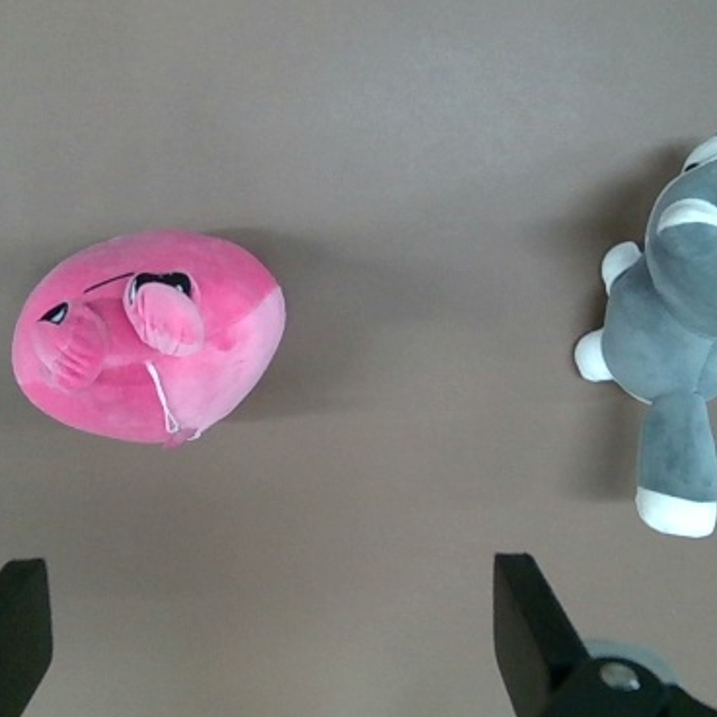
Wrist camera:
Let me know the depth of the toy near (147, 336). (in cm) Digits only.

42.0

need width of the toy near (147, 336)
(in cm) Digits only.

15.6

